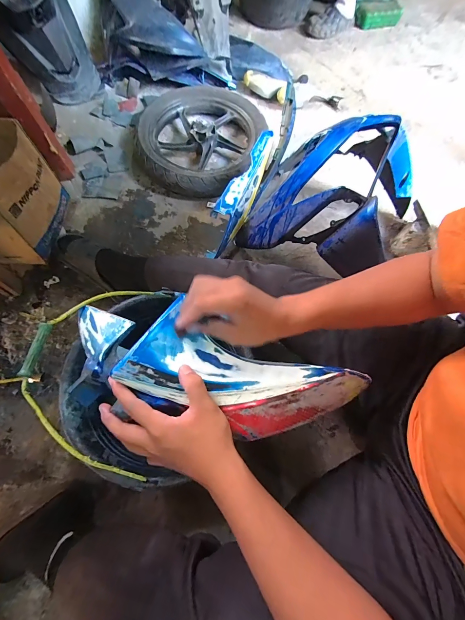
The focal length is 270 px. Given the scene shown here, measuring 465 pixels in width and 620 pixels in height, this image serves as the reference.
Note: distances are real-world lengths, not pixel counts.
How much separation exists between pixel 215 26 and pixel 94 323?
135.0 cm

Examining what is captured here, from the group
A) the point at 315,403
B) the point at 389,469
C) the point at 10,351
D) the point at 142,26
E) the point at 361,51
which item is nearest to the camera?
the point at 315,403

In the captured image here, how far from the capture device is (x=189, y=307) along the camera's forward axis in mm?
308

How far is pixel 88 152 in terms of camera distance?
1.00 metres

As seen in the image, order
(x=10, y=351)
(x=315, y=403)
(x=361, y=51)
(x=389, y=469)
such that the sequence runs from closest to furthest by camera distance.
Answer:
(x=315, y=403), (x=389, y=469), (x=10, y=351), (x=361, y=51)

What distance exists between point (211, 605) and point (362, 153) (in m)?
1.03

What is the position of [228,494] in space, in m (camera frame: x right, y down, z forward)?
(-0.004, 0.187, 0.276)

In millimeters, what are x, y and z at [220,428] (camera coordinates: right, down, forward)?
(-13, 132, 302)

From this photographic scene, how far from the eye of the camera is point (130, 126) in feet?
3.48

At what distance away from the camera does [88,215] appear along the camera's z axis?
0.91 metres

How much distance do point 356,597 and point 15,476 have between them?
0.71m

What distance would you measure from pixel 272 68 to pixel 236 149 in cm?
48.6

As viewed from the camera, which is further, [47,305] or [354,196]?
[47,305]

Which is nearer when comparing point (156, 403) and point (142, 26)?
point (156, 403)

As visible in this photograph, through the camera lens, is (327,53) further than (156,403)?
Yes

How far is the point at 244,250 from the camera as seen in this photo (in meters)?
0.86

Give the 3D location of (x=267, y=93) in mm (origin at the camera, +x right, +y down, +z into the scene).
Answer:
(150, -934, 1171)

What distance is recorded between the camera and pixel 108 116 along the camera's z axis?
1.08 meters

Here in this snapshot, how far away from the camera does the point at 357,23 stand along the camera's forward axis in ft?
4.45

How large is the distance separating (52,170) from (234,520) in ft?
3.09

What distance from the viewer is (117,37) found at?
1.05 meters

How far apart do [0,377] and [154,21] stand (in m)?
1.31

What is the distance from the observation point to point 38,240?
686mm
